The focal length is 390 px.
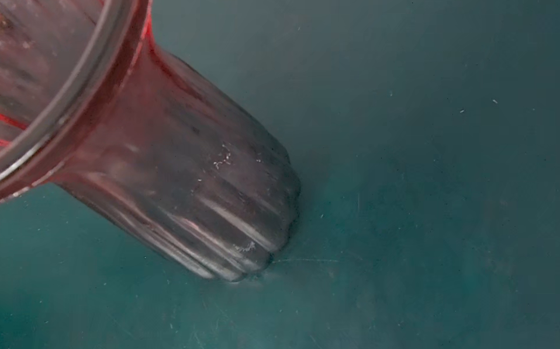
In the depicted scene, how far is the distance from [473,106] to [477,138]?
2.2cm

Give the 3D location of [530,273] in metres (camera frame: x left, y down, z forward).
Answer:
(-0.144, 0.055, 0.250)

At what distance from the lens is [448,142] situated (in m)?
0.283

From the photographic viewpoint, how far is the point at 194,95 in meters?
0.160

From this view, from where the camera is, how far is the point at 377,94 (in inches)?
11.92

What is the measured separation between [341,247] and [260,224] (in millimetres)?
70

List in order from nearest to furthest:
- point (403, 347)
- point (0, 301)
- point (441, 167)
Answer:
point (403, 347), point (441, 167), point (0, 301)

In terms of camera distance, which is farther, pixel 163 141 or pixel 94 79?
pixel 163 141

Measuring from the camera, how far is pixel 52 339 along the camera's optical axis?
0.963 feet

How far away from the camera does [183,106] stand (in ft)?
0.494

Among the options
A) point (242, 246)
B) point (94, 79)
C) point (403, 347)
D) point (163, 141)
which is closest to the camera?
point (94, 79)

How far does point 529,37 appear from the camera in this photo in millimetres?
294

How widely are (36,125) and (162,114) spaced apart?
0.056 meters

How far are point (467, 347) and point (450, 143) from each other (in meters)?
0.120

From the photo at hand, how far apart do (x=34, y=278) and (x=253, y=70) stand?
9.92 inches

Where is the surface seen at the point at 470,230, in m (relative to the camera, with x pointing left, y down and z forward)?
(-0.117, 0.033, 0.263)

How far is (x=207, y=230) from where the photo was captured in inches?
7.62

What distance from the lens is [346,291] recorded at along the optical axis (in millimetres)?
265

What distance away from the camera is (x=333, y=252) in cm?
27.4

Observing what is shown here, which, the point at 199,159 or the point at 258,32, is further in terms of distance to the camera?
the point at 258,32

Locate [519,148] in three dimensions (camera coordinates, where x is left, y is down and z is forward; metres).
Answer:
(-0.149, -0.015, 0.273)

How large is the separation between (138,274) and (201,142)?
0.573ft

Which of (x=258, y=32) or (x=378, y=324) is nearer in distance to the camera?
(x=378, y=324)
